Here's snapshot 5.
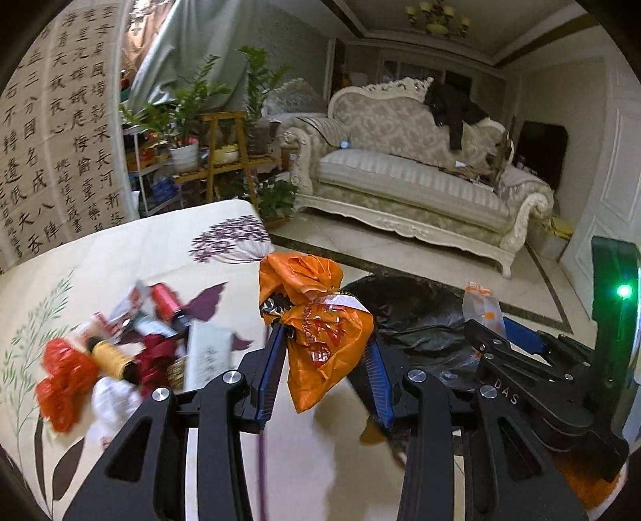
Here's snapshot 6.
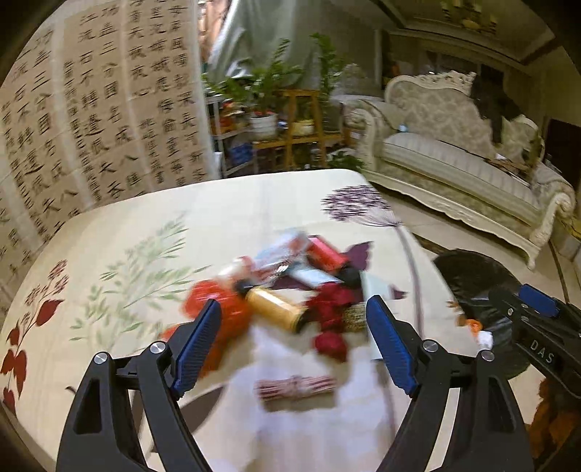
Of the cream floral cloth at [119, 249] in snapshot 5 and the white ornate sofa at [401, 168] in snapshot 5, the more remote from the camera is the white ornate sofa.
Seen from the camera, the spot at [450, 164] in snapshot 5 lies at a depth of 162.7 cm.
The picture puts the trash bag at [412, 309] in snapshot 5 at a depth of 41.4 cm.
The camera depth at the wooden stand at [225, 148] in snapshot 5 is 104.3 cm.
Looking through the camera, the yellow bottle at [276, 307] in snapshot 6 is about 17.3 cm away.
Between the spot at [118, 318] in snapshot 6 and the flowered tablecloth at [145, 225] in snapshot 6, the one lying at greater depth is the flowered tablecloth at [145, 225] in snapshot 6.
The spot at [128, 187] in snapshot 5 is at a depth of 76.8 cm.
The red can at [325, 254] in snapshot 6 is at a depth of 22.1 cm.
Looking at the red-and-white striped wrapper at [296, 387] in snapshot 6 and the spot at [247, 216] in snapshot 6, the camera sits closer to the red-and-white striped wrapper at [296, 387] in snapshot 6.
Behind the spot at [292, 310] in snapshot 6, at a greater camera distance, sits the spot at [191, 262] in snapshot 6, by 7.8 cm.
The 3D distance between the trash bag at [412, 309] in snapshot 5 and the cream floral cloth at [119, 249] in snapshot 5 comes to 49.8 cm.
